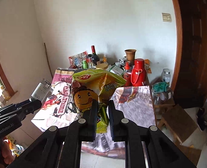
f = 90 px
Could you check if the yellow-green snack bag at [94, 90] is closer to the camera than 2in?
No.

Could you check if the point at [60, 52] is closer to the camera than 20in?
No.

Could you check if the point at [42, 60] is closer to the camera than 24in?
No.

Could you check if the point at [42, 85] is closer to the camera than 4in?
No.

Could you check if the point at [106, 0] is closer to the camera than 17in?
No.

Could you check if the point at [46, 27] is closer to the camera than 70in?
Yes.

